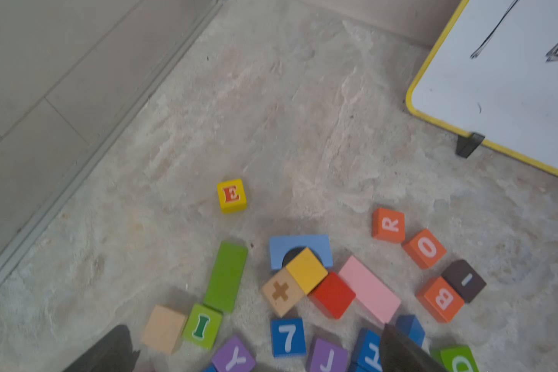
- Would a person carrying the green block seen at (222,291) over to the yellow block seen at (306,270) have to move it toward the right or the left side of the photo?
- Right.
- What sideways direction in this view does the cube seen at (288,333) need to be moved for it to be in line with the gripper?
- Left.
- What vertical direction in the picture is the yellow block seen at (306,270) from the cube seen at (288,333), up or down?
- Up.
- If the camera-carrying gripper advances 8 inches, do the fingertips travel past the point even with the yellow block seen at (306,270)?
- Yes.
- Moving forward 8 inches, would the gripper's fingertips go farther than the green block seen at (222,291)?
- Yes.
